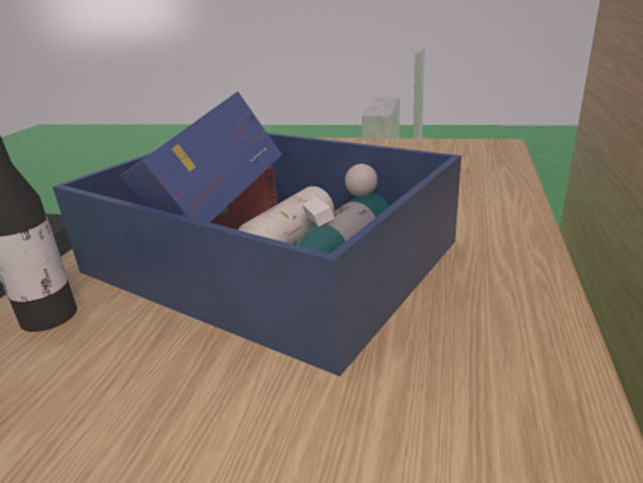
Question: Guess how far the block at pixel column 317, row 211 is from the lens.
a. 839mm
b. 582mm
Answer: b

Question: What is the distance between the camera and the box at pixel column 205, row 163?
a. 319mm
b. 993mm
c. 563mm
Answer: c

Question: Is distance camera to the ball at pixel column 361, row 180 smaller than 340mm?
a. No
b. Yes
Answer: a

Question: Does the surface at column 174, row 221 sit beyond the 800mm mark from the camera?
a. No
b. Yes
Answer: a

Question: Guess how far the surface at column 329, row 257 is from the lens.
a. 159mm
b. 252mm
c. 399mm
Answer: c

Question: Can you tell how far the surface at column 55, row 220 is from the camera?
a. 3631mm
b. 2080mm
Answer: b

Question: Find the distance between the surface at column 244, row 314 and the camera.
a. 739mm
b. 489mm
Answer: b

Question: Is the surface at column 153, row 222 at less than 200mm from the camera?
a. No
b. Yes
Answer: a

